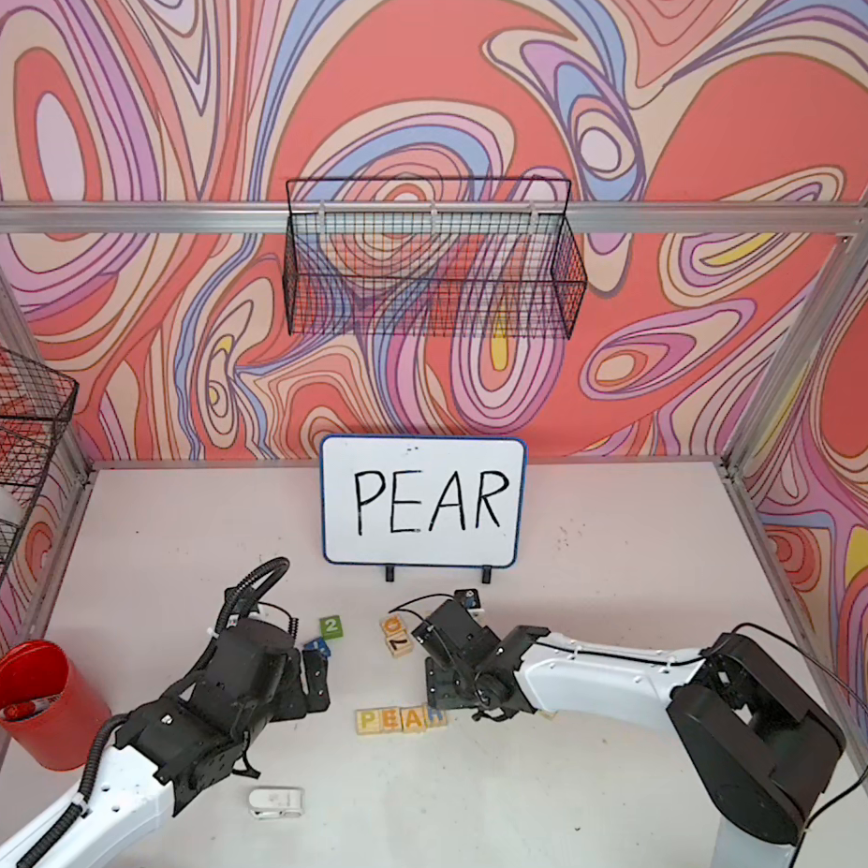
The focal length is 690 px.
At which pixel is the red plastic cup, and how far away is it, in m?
(43, 703), 0.847 m
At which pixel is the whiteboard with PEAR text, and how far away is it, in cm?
(389, 500), 101.9 cm
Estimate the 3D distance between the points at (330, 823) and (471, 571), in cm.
41.8
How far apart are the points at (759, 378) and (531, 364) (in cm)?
38.4
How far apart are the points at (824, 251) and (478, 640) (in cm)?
76.1
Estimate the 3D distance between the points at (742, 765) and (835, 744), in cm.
9.0
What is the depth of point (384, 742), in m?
0.909
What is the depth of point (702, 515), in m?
1.157
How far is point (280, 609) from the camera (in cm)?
70.1
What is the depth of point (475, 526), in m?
1.035
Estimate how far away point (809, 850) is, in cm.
55.8
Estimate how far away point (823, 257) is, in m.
0.973
